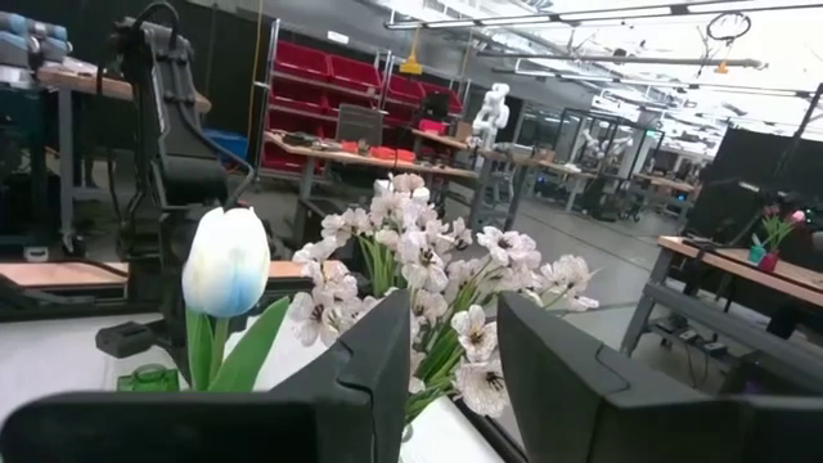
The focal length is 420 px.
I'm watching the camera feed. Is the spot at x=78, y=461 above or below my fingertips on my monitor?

Below.

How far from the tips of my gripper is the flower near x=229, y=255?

10.2 centimeters.

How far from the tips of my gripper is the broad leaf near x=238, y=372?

10.1 centimeters.

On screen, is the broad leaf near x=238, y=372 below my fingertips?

Yes.

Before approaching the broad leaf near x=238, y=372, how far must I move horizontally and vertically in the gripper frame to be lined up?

Left by 7.9 centimeters, then down by 5.2 centimeters.

